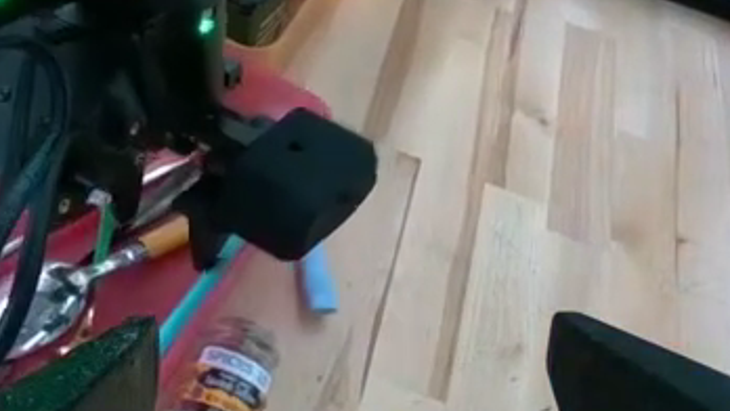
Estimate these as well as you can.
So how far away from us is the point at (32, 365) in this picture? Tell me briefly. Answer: Measured from the camera, the point at (32, 365) is 291 mm away.
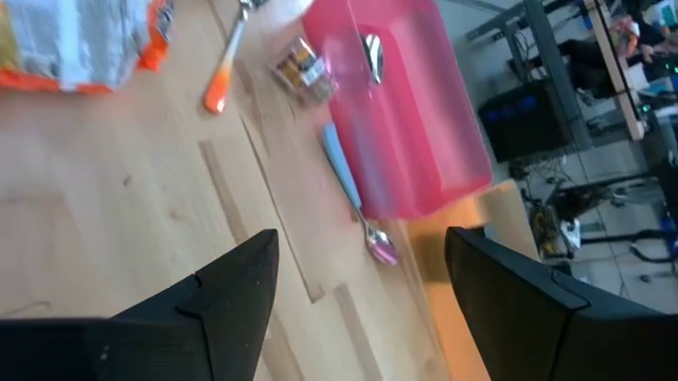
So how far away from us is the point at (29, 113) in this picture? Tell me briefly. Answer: Measured from the camera, the point at (29, 113) is 194 mm away.
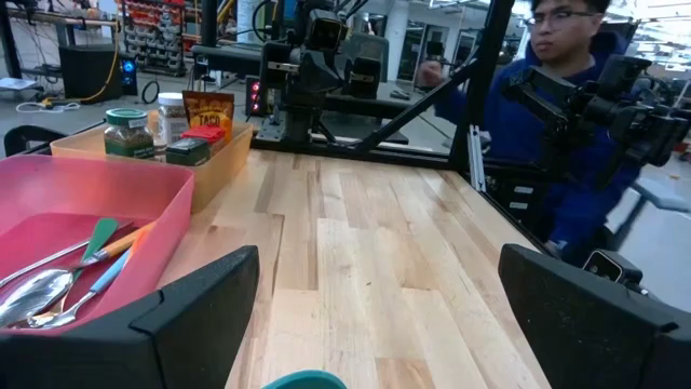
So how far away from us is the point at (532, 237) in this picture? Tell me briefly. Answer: Measured from the camera, the point at (532, 237) is 534 mm away.
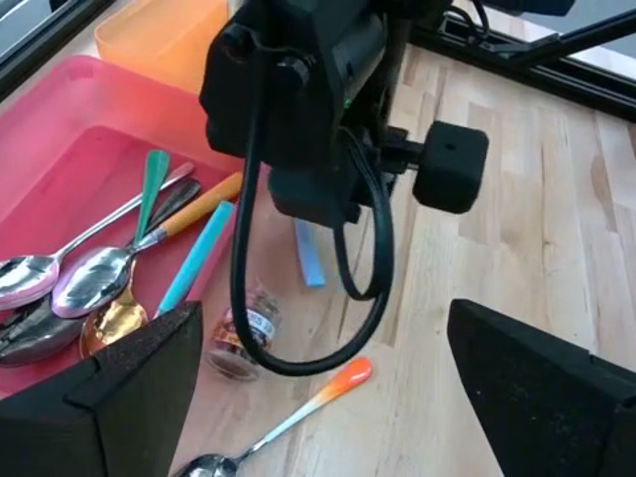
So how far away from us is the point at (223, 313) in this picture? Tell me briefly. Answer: Measured from the camera, the point at (223, 313) is 324 mm away.
